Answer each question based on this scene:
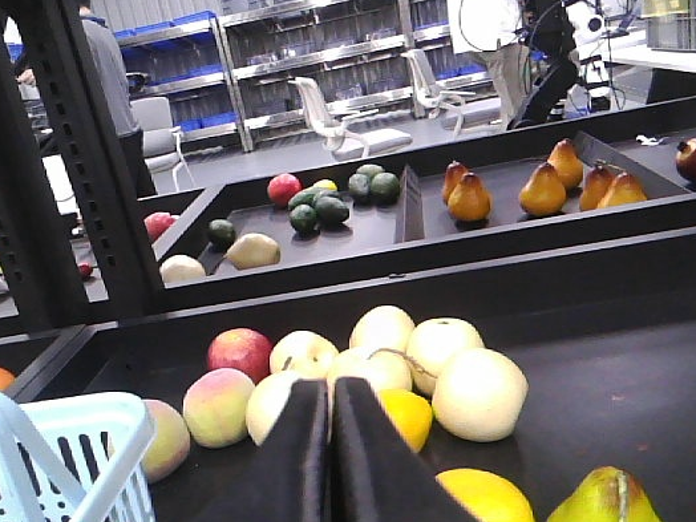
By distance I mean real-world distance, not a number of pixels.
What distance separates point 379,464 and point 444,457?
51.8 cm

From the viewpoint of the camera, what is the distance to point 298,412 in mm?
101

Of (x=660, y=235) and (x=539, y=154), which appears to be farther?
(x=539, y=154)

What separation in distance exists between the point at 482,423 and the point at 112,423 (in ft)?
0.98

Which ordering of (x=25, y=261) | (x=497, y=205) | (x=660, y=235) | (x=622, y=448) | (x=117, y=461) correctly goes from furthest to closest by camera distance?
(x=497, y=205), (x=25, y=261), (x=660, y=235), (x=622, y=448), (x=117, y=461)

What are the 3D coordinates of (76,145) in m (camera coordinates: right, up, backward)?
(-0.334, 0.142, -0.802)

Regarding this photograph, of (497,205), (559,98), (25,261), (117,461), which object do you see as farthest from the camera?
(559,98)

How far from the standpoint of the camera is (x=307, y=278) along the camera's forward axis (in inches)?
36.32

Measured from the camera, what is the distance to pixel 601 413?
599mm

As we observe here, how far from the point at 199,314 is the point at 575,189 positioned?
2.470ft

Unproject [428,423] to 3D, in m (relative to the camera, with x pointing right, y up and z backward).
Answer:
(0.070, -0.143, -0.581)

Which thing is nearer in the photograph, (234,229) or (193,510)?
(193,510)

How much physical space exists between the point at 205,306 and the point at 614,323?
0.54 meters

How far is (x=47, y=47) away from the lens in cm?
76.5

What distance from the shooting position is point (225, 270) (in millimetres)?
1139

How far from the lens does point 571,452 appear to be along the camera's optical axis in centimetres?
55.6

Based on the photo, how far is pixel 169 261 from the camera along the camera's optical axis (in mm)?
1070

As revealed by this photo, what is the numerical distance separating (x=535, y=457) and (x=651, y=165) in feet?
3.06

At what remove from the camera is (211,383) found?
662 mm

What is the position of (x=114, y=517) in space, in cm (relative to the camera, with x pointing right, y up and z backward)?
(-14.4, -15.8, -40.2)

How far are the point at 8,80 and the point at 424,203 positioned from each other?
0.80 metres

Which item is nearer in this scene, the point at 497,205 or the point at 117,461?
the point at 117,461

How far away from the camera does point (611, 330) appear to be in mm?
741
